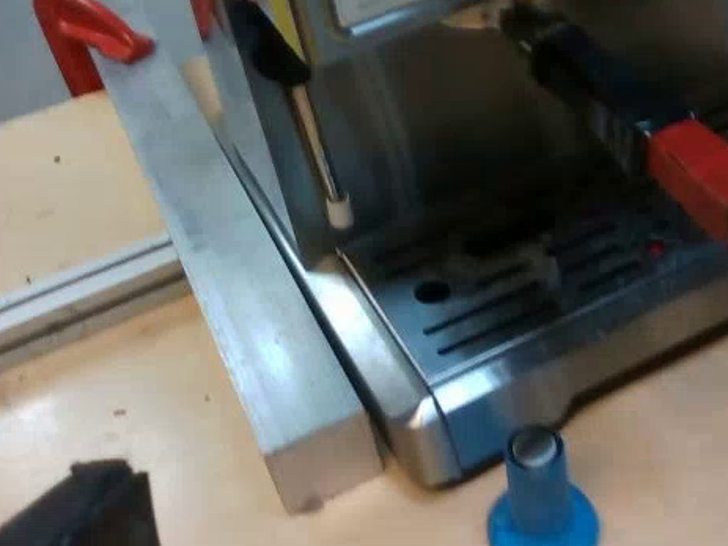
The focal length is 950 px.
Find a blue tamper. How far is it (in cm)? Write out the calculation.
Position in the image: (544, 510)
Edges: (494, 504), (591, 504)
Size in the image = 591 − 494 = 97 px
Actual size ≈ 4.4 cm
Distance from the camera = focal length × actual size ÷ size in the image = 950 × 4.4 ÷ 97 = 43.1 cm
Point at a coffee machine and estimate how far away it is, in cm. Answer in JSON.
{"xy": [447, 93], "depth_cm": 49.0}
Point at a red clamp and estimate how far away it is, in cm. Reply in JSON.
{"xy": [85, 30], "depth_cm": 70.9}
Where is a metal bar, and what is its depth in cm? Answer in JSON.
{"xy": [227, 298], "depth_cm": 50.6}
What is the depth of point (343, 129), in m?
0.475
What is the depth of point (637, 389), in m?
0.492
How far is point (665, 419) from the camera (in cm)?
47.6
